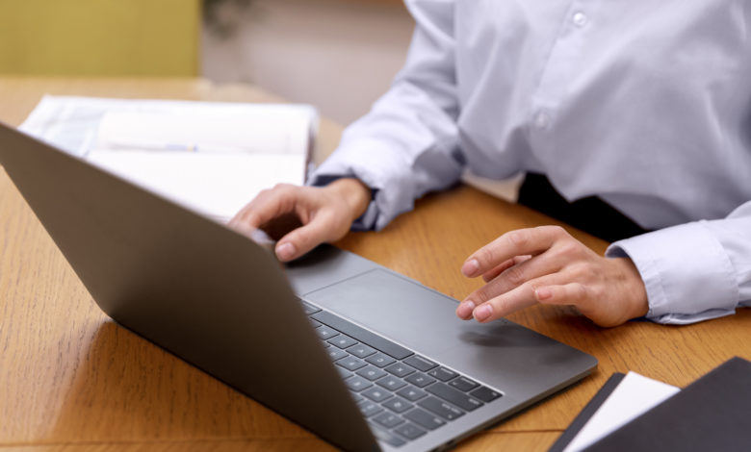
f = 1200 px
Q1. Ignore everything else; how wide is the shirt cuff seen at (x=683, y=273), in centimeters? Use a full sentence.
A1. From the image, the width of the shirt cuff seen at (x=683, y=273) is estimated at 10 cm.

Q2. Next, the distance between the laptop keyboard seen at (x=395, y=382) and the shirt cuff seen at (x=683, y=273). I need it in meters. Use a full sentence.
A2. A straight line from the laptop keyboard seen at (x=395, y=382) to the shirt cuff seen at (x=683, y=273) would be 0.28 m long.

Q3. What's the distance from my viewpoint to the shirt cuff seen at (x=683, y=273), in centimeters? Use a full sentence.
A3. In this image, the depth of the shirt cuff seen at (x=683, y=273) is roughly 95 cm.

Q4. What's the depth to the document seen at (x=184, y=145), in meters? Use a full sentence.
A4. The document seen at (x=184, y=145) has a depth from the camera of 1.26 m.

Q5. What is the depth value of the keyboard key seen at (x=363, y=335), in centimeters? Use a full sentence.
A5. From where the picture was taken, the keyboard key seen at (x=363, y=335) is about 88 cm away.

